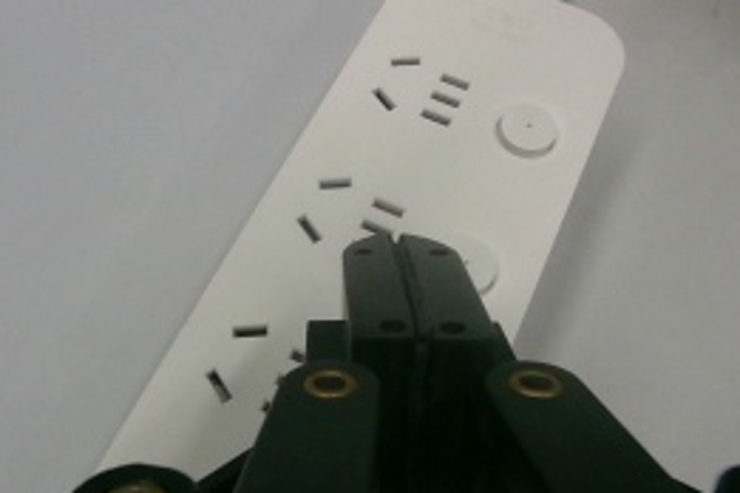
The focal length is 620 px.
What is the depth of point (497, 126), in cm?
15.7
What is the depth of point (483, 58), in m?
0.165
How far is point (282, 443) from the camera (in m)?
0.064
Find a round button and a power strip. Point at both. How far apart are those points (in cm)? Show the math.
Round button: at (528, 131), depth ≈ 15.5 cm
Power strip: at (446, 143), depth ≈ 15.6 cm
Offset in the image plane ≈ 2.1 cm
Depth offset = 15.6 - 15.5 = 0.1 cm
Total distance = √(offset in the image plane² + depth offset²) = √(2.1² + 0.1²) = 2.1 cm
